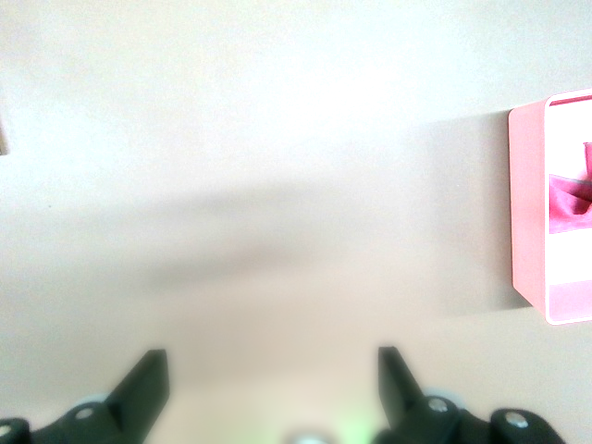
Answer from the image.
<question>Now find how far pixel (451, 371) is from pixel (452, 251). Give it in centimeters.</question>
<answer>22.9 cm</answer>
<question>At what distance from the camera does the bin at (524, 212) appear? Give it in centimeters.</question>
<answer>53.5 cm</answer>
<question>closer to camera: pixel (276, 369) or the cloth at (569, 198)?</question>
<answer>the cloth at (569, 198)</answer>
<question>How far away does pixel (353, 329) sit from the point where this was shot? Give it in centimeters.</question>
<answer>62.9 cm</answer>
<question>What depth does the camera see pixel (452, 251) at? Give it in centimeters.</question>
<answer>59.5 cm</answer>
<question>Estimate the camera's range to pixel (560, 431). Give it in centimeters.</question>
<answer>67.0 cm</answer>
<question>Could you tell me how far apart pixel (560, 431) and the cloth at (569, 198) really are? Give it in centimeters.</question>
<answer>45.8 cm</answer>
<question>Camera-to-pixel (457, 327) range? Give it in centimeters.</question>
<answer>62.6 cm</answer>
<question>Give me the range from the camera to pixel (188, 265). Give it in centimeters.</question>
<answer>60.6 cm</answer>
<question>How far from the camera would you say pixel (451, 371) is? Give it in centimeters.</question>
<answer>64.5 cm</answer>
